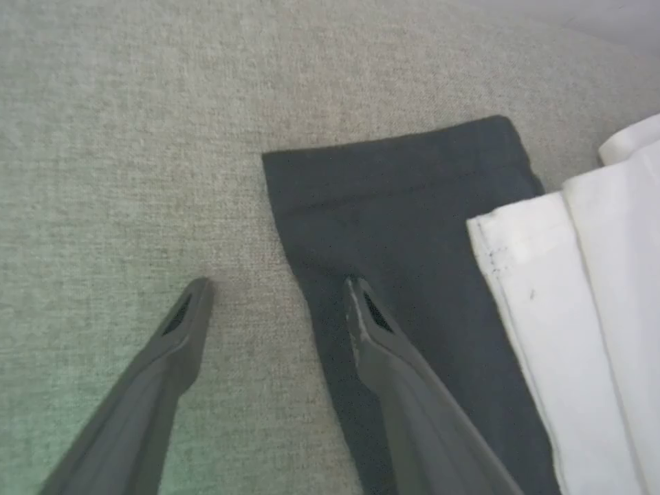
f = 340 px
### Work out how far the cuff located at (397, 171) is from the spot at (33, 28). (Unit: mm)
They're about 130 mm apart.

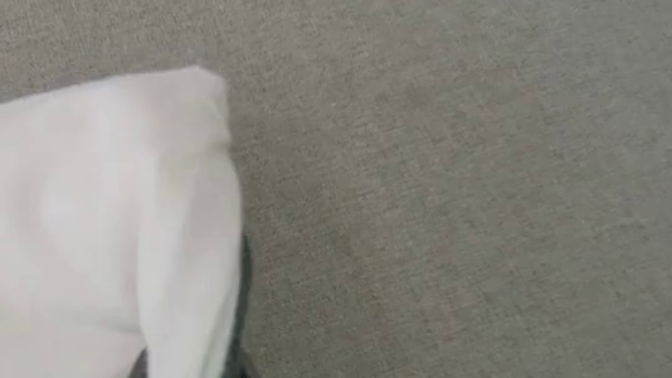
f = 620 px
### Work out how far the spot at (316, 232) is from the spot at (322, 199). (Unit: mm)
They're about 11 mm apart.

